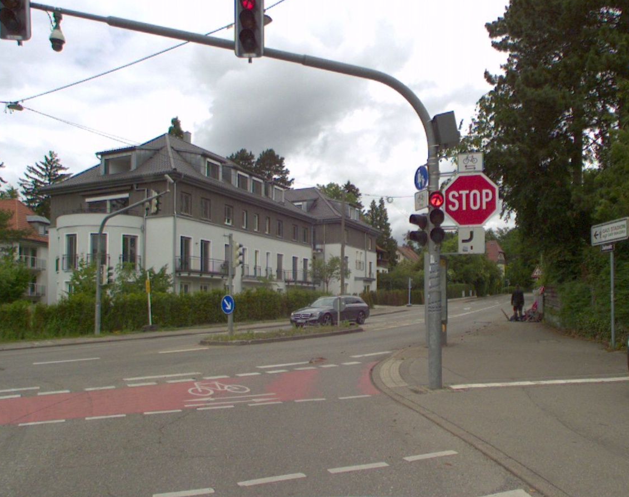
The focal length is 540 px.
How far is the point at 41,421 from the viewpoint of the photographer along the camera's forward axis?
667 centimetres

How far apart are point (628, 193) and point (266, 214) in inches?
1422

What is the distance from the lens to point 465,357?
12259mm

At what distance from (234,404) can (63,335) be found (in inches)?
803

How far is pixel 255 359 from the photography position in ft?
42.1

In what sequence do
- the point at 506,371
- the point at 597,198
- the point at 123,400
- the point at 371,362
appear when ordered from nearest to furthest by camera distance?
the point at 123,400 → the point at 506,371 → the point at 371,362 → the point at 597,198

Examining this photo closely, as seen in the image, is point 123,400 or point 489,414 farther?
point 123,400

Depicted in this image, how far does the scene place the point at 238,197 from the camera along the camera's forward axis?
42922mm

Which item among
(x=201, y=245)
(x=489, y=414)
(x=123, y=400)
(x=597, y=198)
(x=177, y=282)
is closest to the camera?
(x=489, y=414)

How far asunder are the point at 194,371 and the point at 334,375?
112 inches

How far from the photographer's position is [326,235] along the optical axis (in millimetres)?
60222

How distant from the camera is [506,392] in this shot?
26.3 feet

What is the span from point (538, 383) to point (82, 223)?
33.2 meters

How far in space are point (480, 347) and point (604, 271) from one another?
391 cm

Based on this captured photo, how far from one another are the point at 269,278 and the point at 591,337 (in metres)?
34.0

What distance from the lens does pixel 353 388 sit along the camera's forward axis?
29.2 ft

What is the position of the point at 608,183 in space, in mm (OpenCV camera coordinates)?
(8418, -1791, 15381)

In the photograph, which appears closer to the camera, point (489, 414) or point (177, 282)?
point (489, 414)

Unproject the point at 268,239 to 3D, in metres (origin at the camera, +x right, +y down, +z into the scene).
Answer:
(-3.95, -0.68, 47.04)

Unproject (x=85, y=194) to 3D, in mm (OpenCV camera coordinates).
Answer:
(-16450, -3726, 39853)

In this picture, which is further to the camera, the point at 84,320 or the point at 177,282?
the point at 177,282

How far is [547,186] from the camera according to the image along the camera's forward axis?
18.8m

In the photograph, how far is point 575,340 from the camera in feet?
48.4
